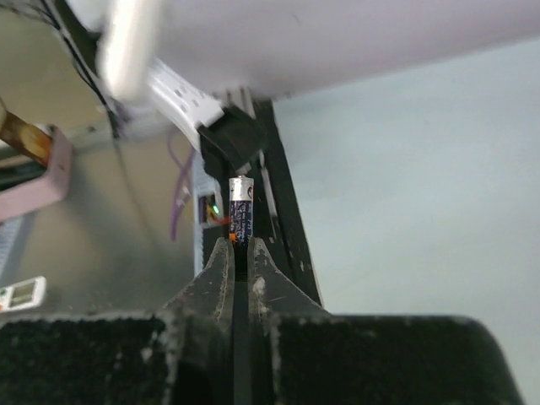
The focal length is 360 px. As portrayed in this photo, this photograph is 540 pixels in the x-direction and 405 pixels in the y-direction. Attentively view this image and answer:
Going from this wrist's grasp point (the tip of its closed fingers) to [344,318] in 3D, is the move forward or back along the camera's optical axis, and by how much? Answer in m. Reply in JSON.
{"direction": "back", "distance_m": 0.114}

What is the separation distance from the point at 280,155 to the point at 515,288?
380mm

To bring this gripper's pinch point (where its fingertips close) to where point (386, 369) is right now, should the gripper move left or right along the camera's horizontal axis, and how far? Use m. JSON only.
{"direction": "right", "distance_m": 0.021}

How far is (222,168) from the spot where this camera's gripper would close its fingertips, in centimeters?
32.7

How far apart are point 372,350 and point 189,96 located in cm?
49.7

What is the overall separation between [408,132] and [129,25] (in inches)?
22.07

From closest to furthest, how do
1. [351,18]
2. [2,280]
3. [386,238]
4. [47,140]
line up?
[386,238]
[2,280]
[47,140]
[351,18]

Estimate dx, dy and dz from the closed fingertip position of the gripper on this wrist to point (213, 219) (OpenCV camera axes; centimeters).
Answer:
(-7.7, 0.9, 41.1)

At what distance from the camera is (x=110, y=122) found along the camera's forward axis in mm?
750

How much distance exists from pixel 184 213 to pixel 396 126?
0.384 m

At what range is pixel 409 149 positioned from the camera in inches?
23.30

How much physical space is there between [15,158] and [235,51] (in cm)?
47.7

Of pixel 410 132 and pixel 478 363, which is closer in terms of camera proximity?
pixel 478 363

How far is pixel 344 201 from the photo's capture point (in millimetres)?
547

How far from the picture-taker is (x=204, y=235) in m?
0.543

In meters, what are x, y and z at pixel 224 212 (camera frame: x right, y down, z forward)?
(-0.072, 0.015, 0.561)

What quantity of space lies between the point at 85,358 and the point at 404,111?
0.691m

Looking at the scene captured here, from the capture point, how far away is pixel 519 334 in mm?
393

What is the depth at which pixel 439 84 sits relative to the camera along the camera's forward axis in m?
0.683

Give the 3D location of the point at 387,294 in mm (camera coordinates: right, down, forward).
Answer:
(140, 110, 443)

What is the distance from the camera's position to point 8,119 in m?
0.613

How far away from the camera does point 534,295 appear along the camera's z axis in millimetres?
416

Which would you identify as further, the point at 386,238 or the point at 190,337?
the point at 386,238

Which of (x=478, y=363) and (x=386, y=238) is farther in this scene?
(x=386, y=238)

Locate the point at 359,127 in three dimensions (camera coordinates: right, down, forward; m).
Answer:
(0.154, -0.130, 0.645)

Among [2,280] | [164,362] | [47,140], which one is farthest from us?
[47,140]

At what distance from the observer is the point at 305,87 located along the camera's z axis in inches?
32.07
